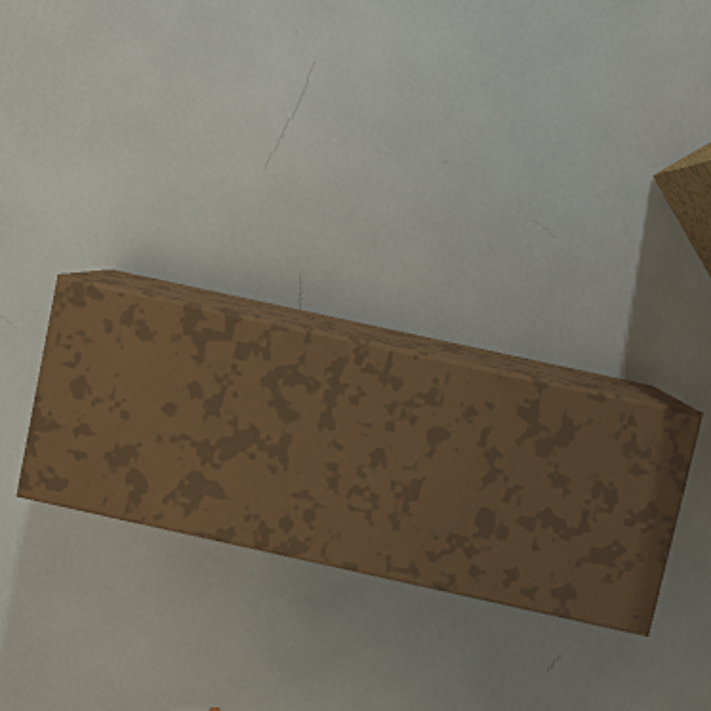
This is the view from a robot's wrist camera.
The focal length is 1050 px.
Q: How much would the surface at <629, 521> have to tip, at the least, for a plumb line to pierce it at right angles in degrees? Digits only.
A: 0
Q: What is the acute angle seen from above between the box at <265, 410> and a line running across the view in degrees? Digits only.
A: 12
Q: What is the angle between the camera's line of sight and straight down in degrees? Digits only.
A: 6
